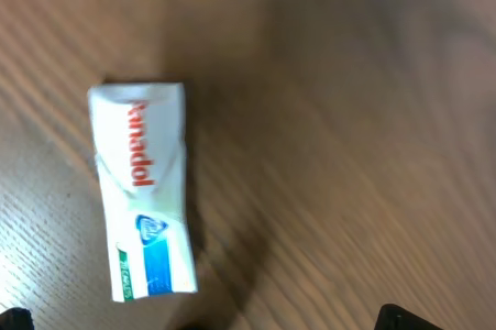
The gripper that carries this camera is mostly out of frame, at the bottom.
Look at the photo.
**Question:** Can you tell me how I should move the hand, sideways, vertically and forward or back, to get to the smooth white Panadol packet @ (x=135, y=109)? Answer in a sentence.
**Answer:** Expressed in the hand's own frame, the displacement to the smooth white Panadol packet is 32 mm left, 31 mm up and 124 mm forward.

